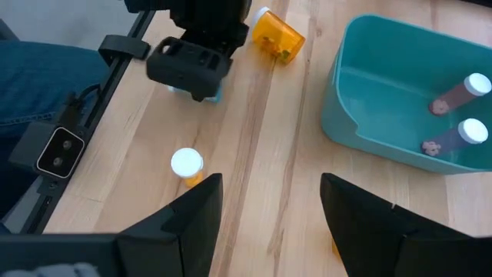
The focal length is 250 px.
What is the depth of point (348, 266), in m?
0.083
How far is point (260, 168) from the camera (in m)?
0.283
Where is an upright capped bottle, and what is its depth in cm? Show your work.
Pixel: (187, 165)
Opposite edges: (178, 176), (200, 154)
Apparent span = √((200 - 178)² + (176 - 154)²) = 31 px
Real span ≈ 2.6 cm
Depth = focal length × real span / apparent span = 250 × 2.6 / 31 = 21.0 cm
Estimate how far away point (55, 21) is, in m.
1.314
